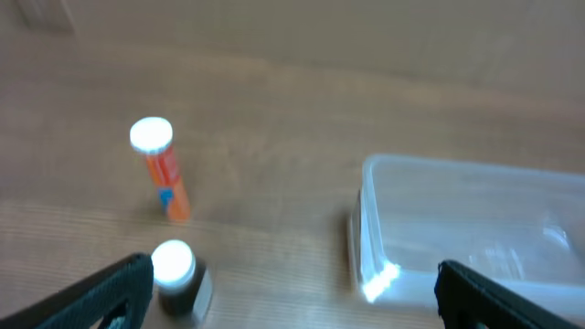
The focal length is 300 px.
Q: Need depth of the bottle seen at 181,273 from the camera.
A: 20.9 centimetres
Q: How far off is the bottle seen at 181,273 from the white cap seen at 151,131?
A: 12.5 centimetres
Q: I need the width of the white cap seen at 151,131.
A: 3.4 centimetres
